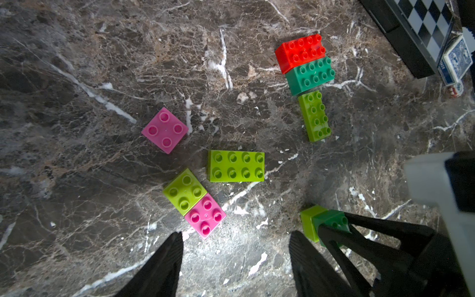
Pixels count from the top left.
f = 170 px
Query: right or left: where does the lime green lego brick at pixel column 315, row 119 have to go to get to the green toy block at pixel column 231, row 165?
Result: Left
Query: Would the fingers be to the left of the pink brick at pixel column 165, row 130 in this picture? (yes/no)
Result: No
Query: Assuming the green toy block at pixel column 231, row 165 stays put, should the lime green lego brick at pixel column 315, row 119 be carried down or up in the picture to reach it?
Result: Down
